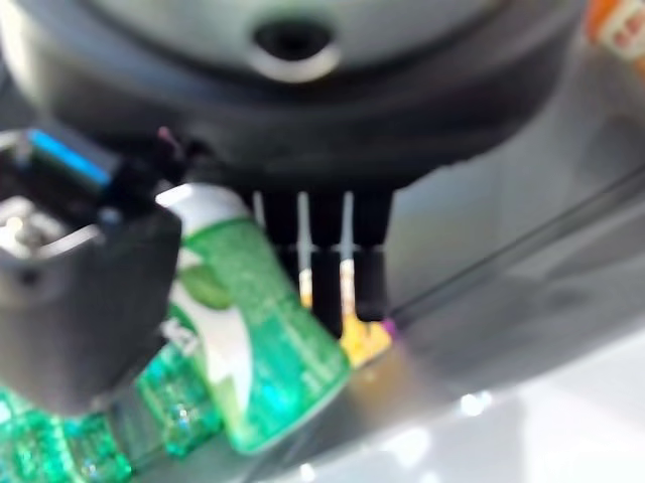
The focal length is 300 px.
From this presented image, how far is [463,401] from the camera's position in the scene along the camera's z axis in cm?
7.4

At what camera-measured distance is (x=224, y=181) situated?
7.9 centimetres

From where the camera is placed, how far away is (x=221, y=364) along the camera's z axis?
80 mm

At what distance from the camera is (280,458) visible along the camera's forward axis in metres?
0.111

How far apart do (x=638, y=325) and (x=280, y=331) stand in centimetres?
8.0

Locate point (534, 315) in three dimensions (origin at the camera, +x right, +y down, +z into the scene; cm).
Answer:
(7.7, 2.3, 10.9)

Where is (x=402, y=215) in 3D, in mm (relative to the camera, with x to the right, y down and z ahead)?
(70, -31, 264)

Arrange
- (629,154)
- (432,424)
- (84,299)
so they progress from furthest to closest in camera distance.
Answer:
(629,154) > (432,424) > (84,299)

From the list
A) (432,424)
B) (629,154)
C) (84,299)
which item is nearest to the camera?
(84,299)

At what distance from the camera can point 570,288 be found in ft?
0.375

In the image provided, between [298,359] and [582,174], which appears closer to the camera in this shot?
[298,359]

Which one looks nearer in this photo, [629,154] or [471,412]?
[471,412]

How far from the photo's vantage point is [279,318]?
0.084m

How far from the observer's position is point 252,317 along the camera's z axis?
8.2 cm

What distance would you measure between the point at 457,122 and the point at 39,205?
7.7cm

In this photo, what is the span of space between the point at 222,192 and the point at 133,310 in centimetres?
4.1

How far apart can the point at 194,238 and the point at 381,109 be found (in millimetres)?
59

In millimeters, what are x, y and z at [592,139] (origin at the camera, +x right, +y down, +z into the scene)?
(193, -80, 215)

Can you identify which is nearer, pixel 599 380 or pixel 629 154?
pixel 599 380

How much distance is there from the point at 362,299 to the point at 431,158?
0.229 ft

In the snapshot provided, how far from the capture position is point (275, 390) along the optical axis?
8.1cm

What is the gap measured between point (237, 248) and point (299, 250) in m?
0.061

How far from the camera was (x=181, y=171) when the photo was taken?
0.063 m
